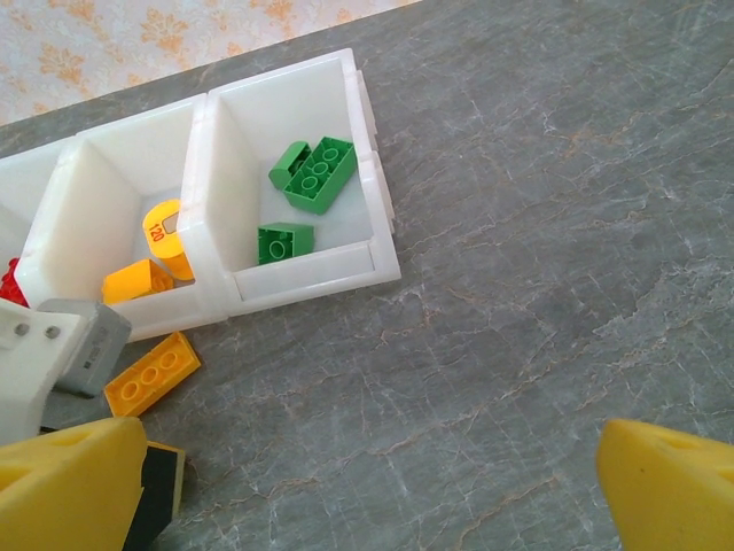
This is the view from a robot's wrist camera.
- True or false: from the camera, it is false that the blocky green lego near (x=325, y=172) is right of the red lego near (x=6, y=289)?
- False.
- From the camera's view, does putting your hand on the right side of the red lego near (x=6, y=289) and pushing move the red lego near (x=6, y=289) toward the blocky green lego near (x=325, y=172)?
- No.
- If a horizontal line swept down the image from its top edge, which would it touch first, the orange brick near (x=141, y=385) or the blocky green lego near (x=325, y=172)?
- The blocky green lego.
